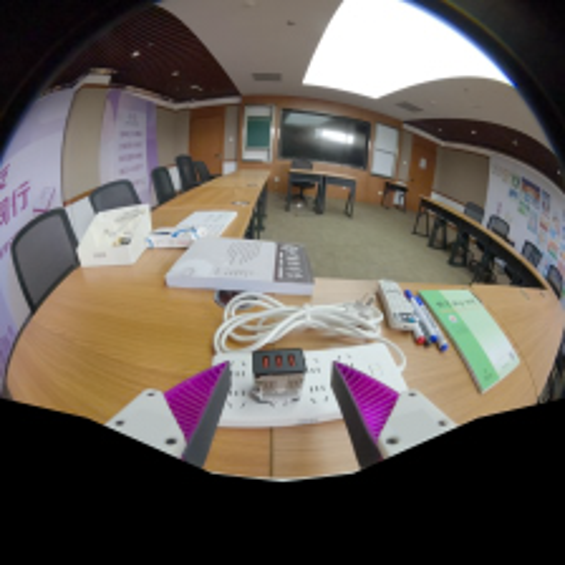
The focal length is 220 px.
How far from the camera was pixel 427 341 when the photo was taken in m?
0.30

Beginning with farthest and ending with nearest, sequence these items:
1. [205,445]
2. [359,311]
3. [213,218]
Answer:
[213,218] > [359,311] > [205,445]

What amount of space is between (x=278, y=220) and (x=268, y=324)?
3091 millimetres

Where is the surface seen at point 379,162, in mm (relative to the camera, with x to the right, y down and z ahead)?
(2531, -3112, 4765)

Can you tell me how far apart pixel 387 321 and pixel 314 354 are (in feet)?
0.58

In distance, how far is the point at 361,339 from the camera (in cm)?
31.2

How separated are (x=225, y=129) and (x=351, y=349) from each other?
19.050ft

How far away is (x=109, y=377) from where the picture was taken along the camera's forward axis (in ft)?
0.67

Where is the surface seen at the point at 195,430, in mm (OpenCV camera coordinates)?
(-37, 63, 72)

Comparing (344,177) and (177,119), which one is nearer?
(344,177)

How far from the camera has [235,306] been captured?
12.35 inches

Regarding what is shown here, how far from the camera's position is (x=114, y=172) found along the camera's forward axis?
2.34 meters

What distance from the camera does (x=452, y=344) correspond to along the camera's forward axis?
29.8 cm

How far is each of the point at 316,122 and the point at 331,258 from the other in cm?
411.5

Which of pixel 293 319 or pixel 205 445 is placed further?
pixel 293 319

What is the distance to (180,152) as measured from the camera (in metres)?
4.46

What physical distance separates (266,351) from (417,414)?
13.6 cm

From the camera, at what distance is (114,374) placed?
212 mm

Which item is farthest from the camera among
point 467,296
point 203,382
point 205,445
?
point 467,296

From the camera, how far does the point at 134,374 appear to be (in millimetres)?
223

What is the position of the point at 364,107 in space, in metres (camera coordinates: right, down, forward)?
(2.009, -4.296, 3.828)

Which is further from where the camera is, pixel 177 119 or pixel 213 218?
pixel 177 119

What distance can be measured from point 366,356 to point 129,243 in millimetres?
551
